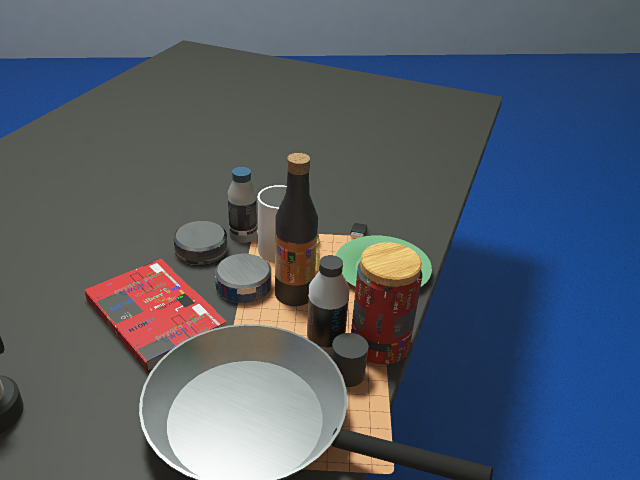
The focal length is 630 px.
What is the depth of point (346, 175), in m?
1.275
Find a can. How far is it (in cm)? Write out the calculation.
Location: (200, 243)
Edge pixels: (174, 243), (226, 243)
Size in pixels = 226 - 174 = 52 px
Actual size ≈ 8.1 cm
Distance = focal length × actual size / size in pixels = 630 × 8.1 / 52 = 98.1 cm
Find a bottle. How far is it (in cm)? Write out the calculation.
Location: (295, 235)
Edge pixels: (275, 229), (317, 229)
Size in pixels = 317 - 275 = 42 px
Actual size ≈ 5.8 cm
Distance = focal length × actual size / size in pixels = 630 × 5.8 / 42 = 87.0 cm
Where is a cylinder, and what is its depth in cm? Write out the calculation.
Location: (350, 357)
Edge pixels: (331, 358), (366, 361)
Size in pixels = √((366 - 331)² + (361 - 358)²) = 35 px
Actual size ≈ 4.4 cm
Distance = focal length × actual size / size in pixels = 630 × 4.4 / 35 = 79.2 cm
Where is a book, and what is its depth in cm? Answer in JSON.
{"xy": [152, 311], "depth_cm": 88.8}
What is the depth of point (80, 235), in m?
1.063
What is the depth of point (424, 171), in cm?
130.4
